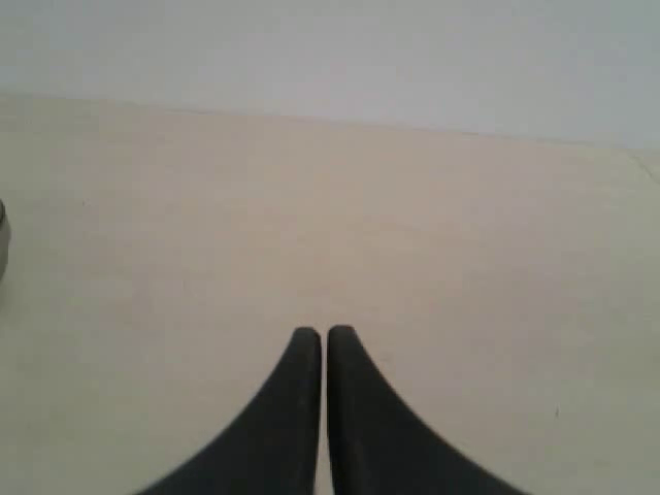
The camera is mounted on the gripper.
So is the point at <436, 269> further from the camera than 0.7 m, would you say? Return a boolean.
False
